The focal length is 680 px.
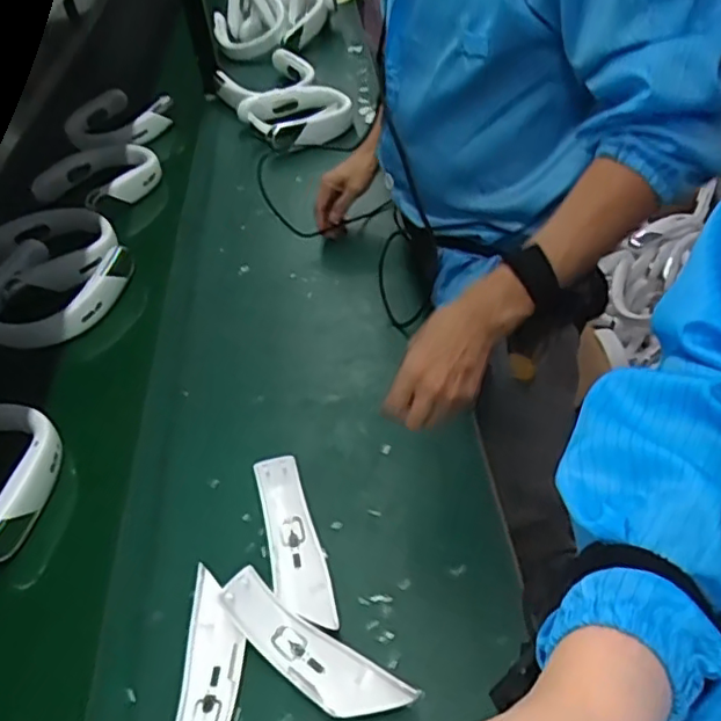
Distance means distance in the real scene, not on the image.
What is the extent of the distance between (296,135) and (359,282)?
0.460m

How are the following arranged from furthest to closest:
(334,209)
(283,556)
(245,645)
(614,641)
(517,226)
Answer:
(334,209) → (517,226) → (283,556) → (245,645) → (614,641)

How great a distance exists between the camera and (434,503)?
69.6cm

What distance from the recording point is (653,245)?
1.993 meters

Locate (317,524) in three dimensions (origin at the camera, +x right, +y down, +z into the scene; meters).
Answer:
(-0.044, 0.167, 0.687)

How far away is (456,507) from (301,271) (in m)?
0.471

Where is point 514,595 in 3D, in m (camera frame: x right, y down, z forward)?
(0.138, 0.212, 0.611)

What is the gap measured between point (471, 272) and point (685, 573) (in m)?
0.577

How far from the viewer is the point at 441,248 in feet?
2.778

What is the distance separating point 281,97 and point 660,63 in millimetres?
1014

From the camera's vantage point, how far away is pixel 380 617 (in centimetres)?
61.2

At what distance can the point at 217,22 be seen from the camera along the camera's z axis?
1.766 metres

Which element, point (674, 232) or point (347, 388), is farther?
point (674, 232)

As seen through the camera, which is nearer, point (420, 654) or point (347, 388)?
point (420, 654)

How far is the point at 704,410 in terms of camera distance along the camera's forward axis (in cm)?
29.5

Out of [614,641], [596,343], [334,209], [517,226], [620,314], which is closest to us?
[614,641]

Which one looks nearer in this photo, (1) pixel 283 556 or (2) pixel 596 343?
(1) pixel 283 556

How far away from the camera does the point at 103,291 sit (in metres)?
0.993

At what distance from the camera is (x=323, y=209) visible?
104.8 centimetres

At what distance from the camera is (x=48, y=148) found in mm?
2139

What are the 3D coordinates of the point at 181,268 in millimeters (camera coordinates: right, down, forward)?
(-295, -152, 1112)

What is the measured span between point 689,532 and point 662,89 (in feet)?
1.296

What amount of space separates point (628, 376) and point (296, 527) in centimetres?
44.1
